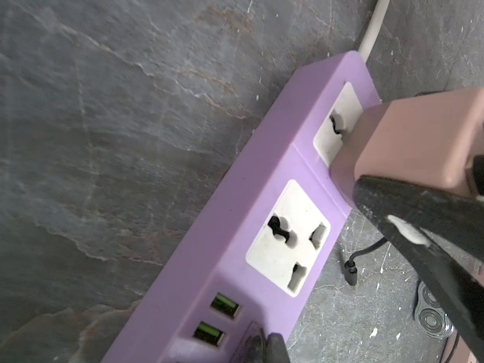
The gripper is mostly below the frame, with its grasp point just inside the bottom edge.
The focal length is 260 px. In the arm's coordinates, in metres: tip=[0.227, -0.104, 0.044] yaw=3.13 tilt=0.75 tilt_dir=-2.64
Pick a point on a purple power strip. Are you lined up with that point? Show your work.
Purple power strip: at (206, 270)
Where the gripper would land if lowered vertically: (221, 314)
Offset right in the image ~ -0.020 m
Offset up in the image ~ 0.033 m
Image right, in the arm's axes = (cos(yaw), sin(yaw)) = (cos(3.13), sin(3.13)) = (-1.000, 0.012)
Image up, in the arm's axes = (-sin(yaw), cos(yaw)) = (-0.012, -1.000)
Move = offset right * image right + offset up * image up = -0.020 * (-1.000, 0.012) + 0.033 * (-0.012, -1.000) = (0.020, -0.033) m
Target = tip + move = (0.227, -0.104) + (0.020, -0.033) = (0.247, -0.137) m
Distance to move = sqrt(0.020**2 + (-0.033)**2) = 0.039 m
Lined up (within 0.02 m)? 0.039 >= 0.02, so no
